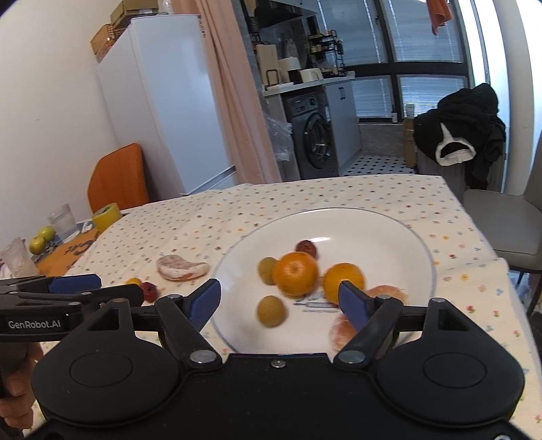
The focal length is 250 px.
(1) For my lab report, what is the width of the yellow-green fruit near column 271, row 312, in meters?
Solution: 0.026 m
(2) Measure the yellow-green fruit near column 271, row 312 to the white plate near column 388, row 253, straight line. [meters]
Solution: 0.131 m
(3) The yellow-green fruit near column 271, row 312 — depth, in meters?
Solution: 0.210 m
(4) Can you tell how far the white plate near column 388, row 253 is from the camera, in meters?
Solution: 0.240 m
